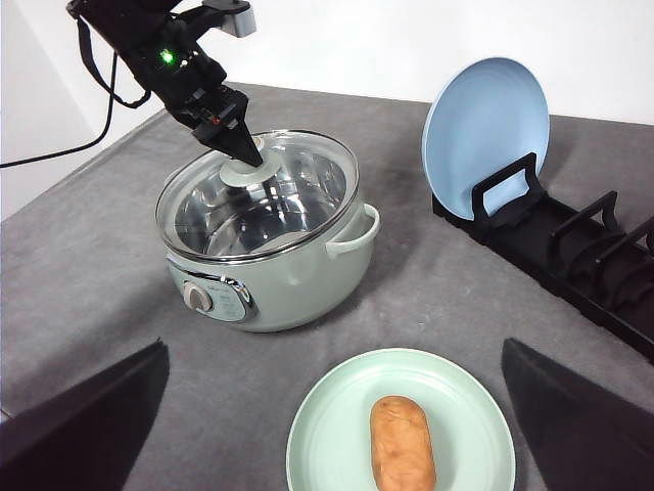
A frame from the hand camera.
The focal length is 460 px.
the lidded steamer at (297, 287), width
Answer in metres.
0.222 m.
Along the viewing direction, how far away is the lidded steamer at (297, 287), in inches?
19.2 in.
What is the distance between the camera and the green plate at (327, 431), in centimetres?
45.3 cm.
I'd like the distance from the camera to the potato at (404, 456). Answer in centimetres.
38.8 cm.
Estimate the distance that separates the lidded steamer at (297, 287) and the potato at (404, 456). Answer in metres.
0.191 m.
